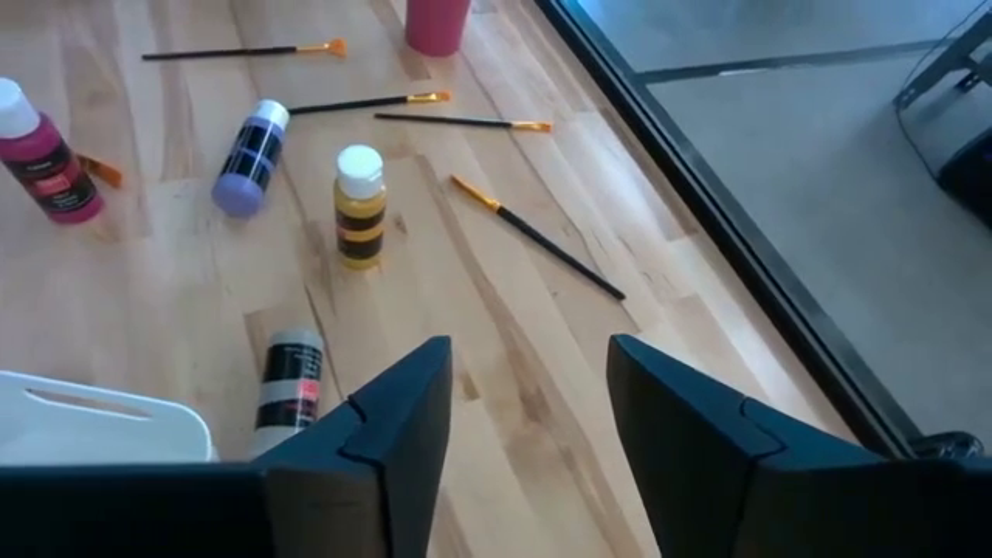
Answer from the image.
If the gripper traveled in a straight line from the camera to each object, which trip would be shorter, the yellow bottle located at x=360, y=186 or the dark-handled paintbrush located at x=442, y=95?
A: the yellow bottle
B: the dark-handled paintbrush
A: the yellow bottle
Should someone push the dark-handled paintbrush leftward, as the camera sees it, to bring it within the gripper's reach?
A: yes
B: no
B: no
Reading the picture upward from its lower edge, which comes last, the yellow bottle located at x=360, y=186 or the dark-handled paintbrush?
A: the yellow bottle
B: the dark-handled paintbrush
B: the dark-handled paintbrush
